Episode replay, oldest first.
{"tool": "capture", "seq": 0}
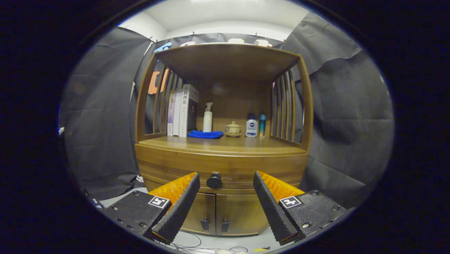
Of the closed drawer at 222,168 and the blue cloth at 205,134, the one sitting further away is the blue cloth.
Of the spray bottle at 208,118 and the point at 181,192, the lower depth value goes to the point at 181,192.
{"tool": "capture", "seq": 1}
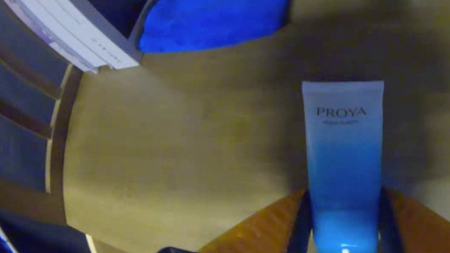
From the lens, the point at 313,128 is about 0.112 m away.
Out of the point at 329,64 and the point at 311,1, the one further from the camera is the point at 311,1.
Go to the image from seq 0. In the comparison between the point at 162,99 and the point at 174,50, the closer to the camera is the point at 174,50.
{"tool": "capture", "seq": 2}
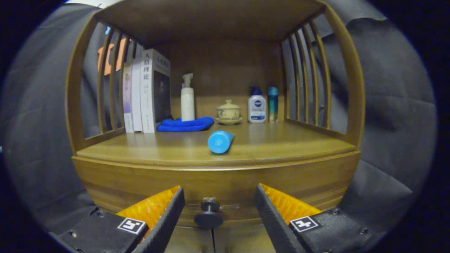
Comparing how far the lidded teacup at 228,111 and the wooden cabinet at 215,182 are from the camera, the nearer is the wooden cabinet.
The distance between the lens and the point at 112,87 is 0.295 m.
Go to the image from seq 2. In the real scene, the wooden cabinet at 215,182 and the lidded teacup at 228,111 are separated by 0.303 m, point to point.
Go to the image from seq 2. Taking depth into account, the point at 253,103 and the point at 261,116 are 0.056 m apart.
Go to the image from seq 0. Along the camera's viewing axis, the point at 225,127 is 0.625 m out.
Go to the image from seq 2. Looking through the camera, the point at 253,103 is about 0.484 m away.
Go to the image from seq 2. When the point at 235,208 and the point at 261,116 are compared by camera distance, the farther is the point at 261,116.
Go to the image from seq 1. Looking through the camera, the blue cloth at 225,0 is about 0.205 m away.
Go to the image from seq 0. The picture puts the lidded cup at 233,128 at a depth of 0.550 m.
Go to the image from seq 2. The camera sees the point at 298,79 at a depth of 0.396 m.
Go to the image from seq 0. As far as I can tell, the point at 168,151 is 0.267 m from the camera.
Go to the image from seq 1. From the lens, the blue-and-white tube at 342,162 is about 0.109 m away.
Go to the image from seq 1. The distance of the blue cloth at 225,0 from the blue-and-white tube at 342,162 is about 0.174 m.
